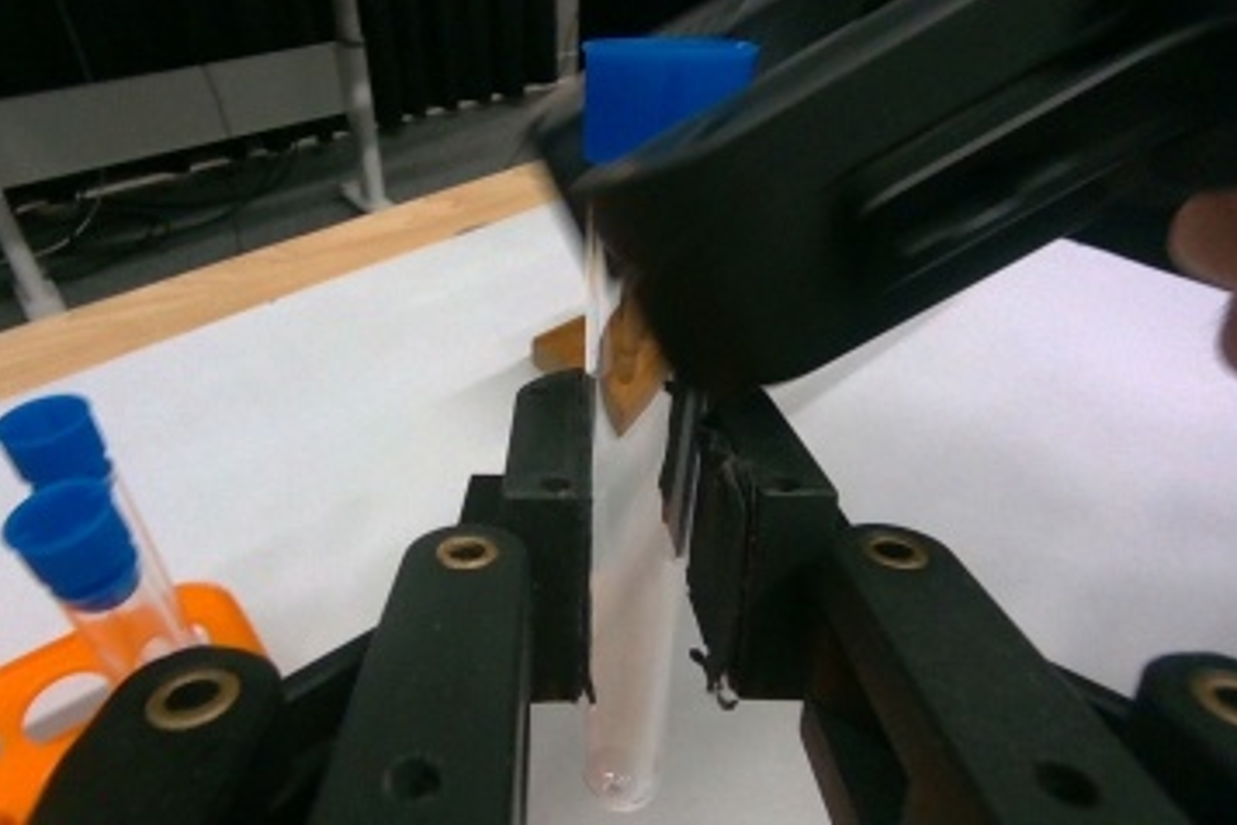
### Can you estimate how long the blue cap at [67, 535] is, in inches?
I'd say 0.9 inches.

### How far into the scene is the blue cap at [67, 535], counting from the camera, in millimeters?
It's roughly 121 millimeters from the lens.

